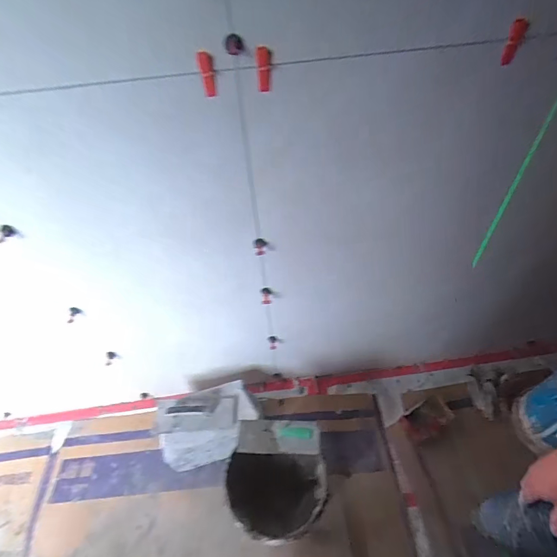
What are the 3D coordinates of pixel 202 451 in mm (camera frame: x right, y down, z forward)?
(-261, 599, 1217)

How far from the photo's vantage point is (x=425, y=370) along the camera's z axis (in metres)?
1.578

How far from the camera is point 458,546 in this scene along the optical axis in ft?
3.861

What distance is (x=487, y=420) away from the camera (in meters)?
1.408

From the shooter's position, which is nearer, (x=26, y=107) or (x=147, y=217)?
(x=26, y=107)

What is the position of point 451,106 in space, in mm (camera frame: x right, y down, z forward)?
(375, -372, 761)

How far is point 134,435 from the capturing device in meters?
1.417

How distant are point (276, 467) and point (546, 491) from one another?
2.435 feet

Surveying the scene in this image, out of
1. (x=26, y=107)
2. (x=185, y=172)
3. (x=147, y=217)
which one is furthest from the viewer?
(x=147, y=217)

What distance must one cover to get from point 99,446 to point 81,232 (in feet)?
3.212

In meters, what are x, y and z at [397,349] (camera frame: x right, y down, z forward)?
(0.507, 0.304, 1.501)

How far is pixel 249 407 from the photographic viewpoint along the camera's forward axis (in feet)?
4.042

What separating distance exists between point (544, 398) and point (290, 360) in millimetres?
925

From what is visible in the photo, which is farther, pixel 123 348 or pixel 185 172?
pixel 123 348

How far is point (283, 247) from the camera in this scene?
1.014 m

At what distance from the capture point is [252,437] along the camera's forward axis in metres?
1.067

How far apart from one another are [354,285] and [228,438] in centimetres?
68.3

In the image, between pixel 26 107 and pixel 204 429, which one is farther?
pixel 204 429

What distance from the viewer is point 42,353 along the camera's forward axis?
1233 mm

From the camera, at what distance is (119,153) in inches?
28.68

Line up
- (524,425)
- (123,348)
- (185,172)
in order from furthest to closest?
(524,425)
(123,348)
(185,172)

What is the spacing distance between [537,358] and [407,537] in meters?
0.959

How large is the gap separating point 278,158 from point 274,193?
0.339 ft
